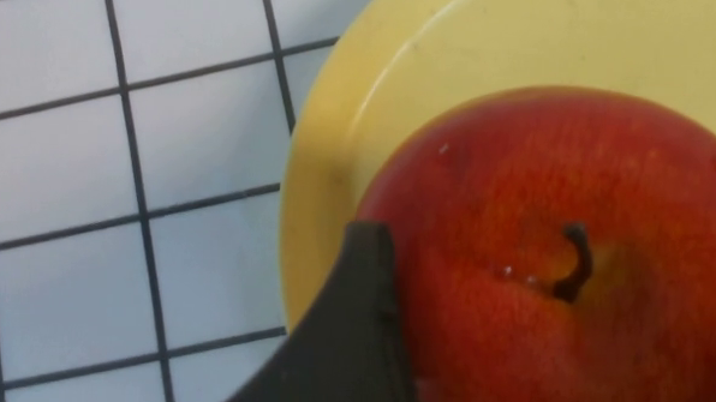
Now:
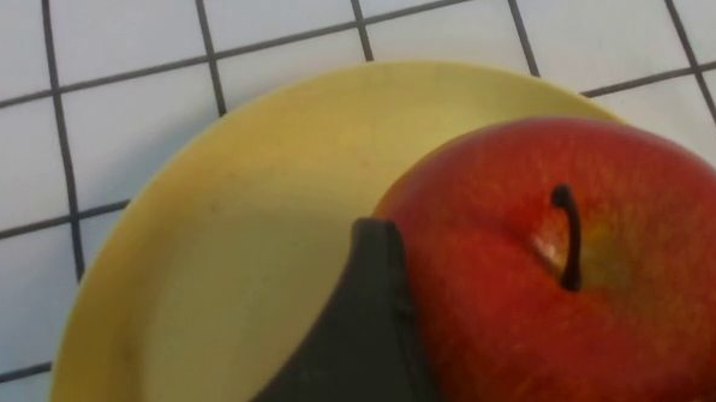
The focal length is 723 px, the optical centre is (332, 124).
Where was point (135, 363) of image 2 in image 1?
[348, 185]
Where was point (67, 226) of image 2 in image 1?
[272, 62]
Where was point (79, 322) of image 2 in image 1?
[302, 142]
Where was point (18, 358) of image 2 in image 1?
[234, 182]
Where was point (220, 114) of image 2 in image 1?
out of view
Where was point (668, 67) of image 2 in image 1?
out of view
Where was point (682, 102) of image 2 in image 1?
out of view
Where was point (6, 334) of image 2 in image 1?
[221, 160]
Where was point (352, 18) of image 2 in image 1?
out of view
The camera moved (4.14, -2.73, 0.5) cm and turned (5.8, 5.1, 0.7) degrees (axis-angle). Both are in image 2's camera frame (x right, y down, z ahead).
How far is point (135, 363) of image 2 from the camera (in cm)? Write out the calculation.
Match in image 1: (348, 185)
Lens distortion: small
Corrected for the turn = (348, 185) rotated by (-5.8, -5.1, -0.7) degrees = (285, 260)
Shift in x = 285 - 135 = 150 px
Pixels from centre = 285 - 332 = -47 px
Depth = (focal length * move right - pixels from centre * move ahead) / shift = (723 * 4.14 - (-47) * 0.5) / 150 = (2993.22 - (-23.5)) / 150 = 3016.72 / 150 = 20.1 cm
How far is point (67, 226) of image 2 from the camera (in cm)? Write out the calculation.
Match in image 1: (272, 62)
Lens distortion: small
Corrected for the turn = (272, 62) rotated by (-5.8, -5.1, -0.7) degrees = (207, 136)
Shift in x = 207 - 67 = 140 px
Pixels from centre = 207 - 332 = -125 px
Depth = (focal length * move right - pixels from centre * move ahead) / shift = (723 * 4.14 - (-125) * 0.5) / 140 = (2993.22 - (-62.5)) / 140 = 3055.72 / 140 = 21.8 cm
